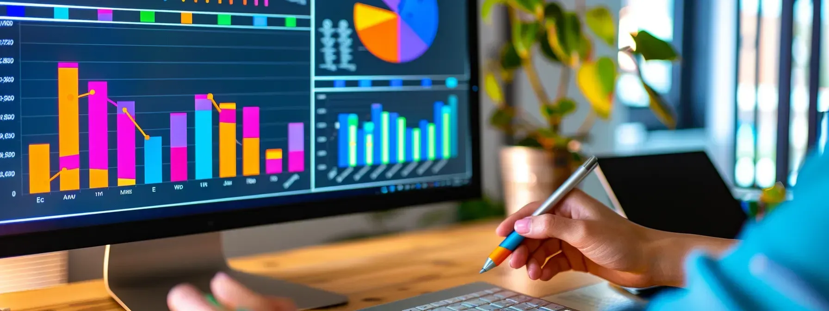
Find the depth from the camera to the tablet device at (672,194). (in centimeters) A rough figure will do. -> Looks like 117 cm.
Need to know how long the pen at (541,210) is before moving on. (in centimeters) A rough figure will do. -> 16 cm.
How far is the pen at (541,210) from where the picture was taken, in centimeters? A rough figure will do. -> Close to 103 cm.
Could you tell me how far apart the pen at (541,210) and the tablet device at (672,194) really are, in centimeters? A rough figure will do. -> That's roughly 22 cm.
